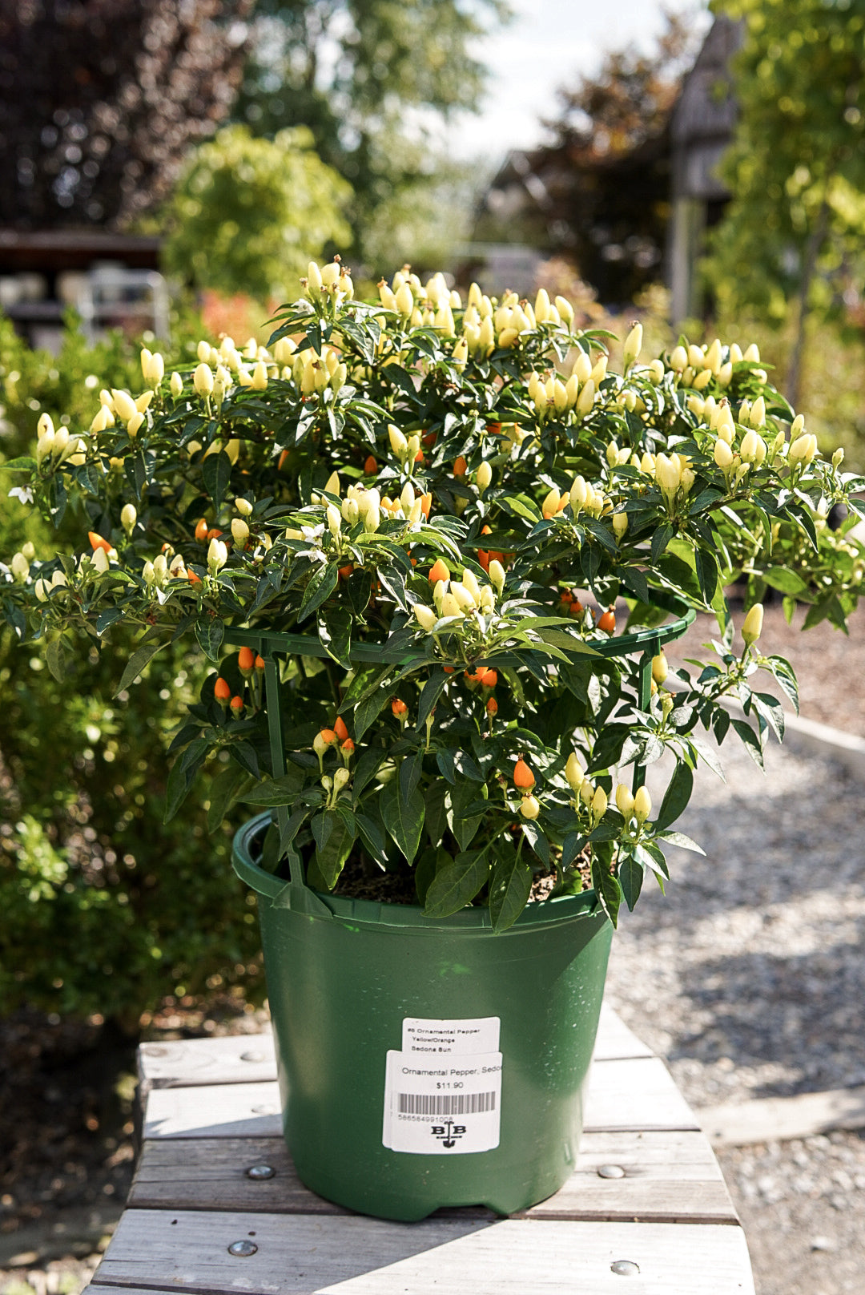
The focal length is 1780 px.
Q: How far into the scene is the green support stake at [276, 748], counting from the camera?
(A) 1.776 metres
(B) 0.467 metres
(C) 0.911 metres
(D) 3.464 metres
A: (C)
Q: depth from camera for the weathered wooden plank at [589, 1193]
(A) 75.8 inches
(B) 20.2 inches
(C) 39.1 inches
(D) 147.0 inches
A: (C)
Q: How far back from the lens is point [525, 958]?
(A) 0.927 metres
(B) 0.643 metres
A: (A)
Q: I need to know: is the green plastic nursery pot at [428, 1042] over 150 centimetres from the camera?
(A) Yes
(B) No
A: (B)
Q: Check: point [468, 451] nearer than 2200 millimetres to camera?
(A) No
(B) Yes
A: (B)
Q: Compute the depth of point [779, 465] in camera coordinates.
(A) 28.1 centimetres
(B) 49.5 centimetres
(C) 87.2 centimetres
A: (C)
